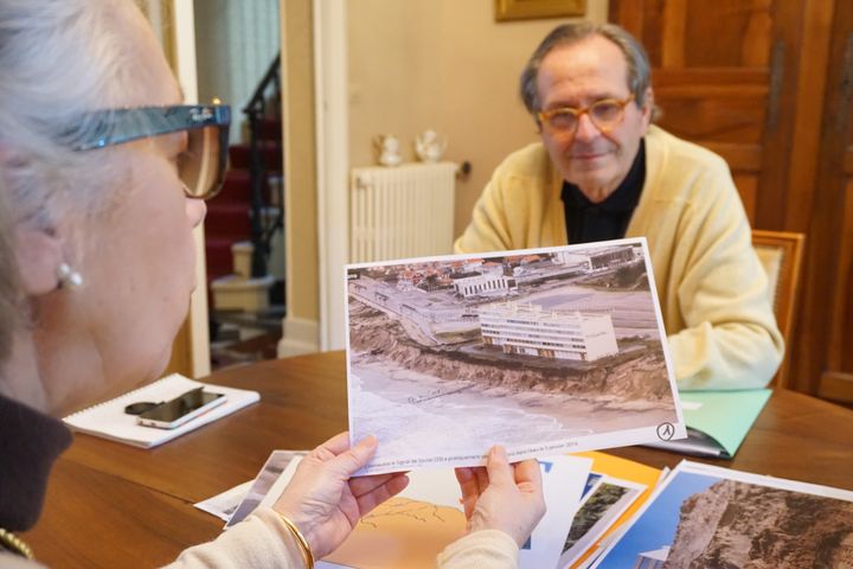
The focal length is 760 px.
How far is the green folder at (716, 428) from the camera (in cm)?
112.0
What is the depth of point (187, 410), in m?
1.158
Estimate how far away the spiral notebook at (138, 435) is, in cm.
116.8
